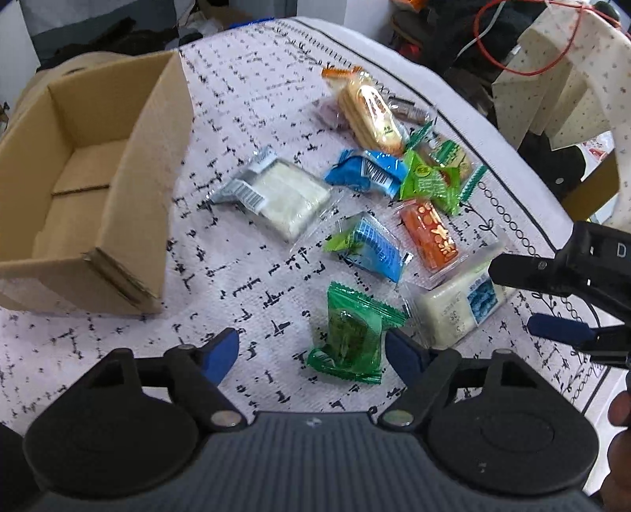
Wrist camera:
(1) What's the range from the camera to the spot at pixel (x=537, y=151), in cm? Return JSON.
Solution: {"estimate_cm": 63}
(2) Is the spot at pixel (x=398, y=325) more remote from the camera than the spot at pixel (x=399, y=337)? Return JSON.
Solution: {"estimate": true}
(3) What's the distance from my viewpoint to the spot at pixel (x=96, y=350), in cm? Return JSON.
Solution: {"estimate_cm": 16}
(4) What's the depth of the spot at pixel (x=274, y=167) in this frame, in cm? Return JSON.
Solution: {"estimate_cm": 21}
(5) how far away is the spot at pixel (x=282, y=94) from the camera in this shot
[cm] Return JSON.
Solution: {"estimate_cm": 28}
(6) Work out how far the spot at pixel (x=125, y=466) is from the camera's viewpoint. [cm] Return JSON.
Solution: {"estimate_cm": 4}
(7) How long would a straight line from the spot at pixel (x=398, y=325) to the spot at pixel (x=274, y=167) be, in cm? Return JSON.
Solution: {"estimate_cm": 14}
